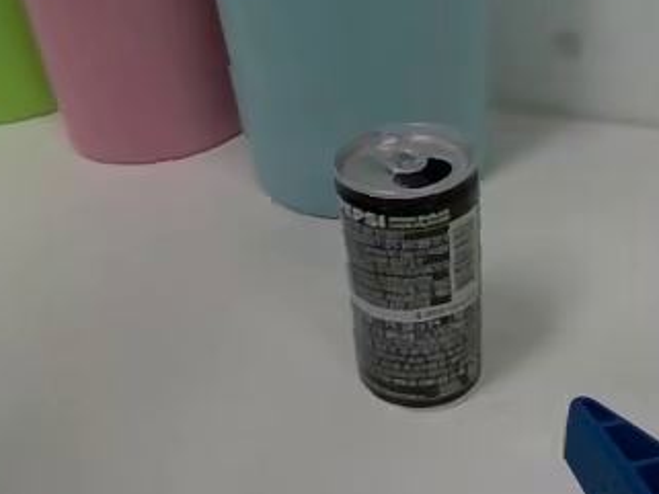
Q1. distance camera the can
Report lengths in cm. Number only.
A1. 28.7

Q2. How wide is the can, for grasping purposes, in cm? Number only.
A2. 4.9

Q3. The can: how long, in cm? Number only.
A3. 11.3

